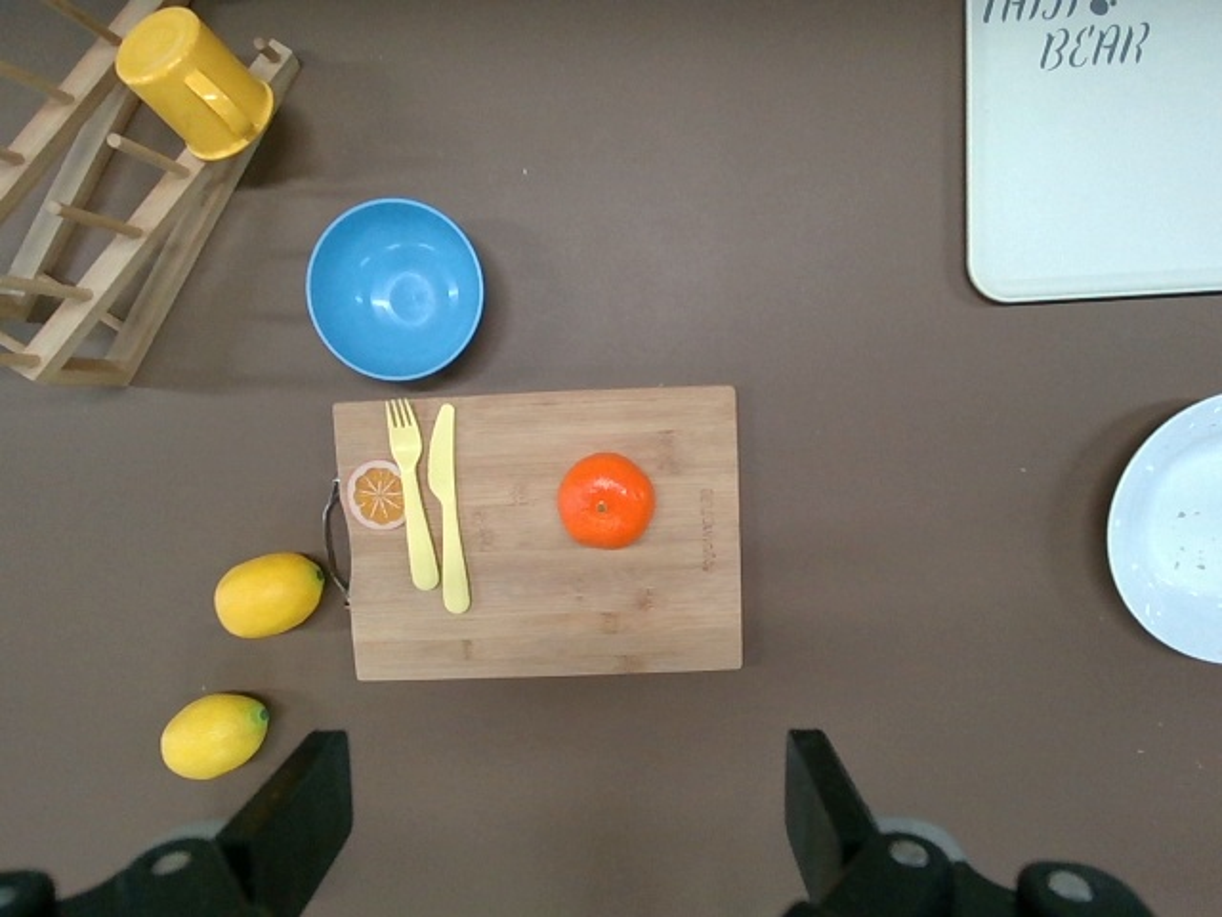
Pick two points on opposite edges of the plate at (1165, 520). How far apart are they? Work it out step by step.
Actual span ≈ 17.9 cm
Edges: (1164, 423), (1164, 642)
Span in pixels = 642 - 423 = 219 px
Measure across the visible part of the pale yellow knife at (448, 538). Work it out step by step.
Actual span ≈ 16.5 cm
Edges: (438, 414), (455, 612)
Span in pixels = sqrt((455 - 438)^2 + (612 - 414)^2) = 199 px
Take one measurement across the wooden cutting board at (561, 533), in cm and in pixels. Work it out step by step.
Actual span ≈ 32.1 cm
Edges: (350, 541), (737, 527)
Span in pixels = sqrt((737 - 350)^2 + (541 - 527)^2) = 387 px
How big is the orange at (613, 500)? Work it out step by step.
Actual span ≈ 7.3 cm
Edges: (558, 500), (653, 500)
Span in pixels = 653 - 558 = 95 px
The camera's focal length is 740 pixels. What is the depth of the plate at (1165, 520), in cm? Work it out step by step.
Distance = focal length * actual span / span in pixels = 740 * 17.9 / 219 = 60.5 cm
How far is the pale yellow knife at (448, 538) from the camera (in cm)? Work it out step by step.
Distance = focal length * actual span / span in pixels = 740 * 16.5 / 199 = 61.4 cm
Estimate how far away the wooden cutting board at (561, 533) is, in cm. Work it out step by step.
Distance = focal length * actual span / span in pixels = 740 * 32.1 / 387 = 61.4 cm
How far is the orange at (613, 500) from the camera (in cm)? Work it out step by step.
Distance = focal length * actual span / span in pixels = 740 * 7.3 / 95 = 56.9 cm
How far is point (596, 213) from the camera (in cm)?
59.5
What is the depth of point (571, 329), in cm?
60.6
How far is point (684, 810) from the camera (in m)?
0.649
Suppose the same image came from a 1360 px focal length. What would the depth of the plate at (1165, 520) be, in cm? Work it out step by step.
Distance = focal length * actual span / span in pixels = 1360 * 17.9 / 219 = 111.2 cm
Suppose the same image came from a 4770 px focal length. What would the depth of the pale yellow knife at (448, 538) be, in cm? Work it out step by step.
Distance = focal length * actual span / span in pixels = 4770 * 16.5 / 199 = 395.5 cm
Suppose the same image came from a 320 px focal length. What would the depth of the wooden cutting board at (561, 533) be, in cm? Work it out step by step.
Distance = focal length * actual span / span in pixels = 320 * 32.1 / 387 = 26.5 cm
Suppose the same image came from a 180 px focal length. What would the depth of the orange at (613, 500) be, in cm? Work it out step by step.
Distance = focal length * actual span / span in pixels = 180 * 7.3 / 95 = 13.8 cm
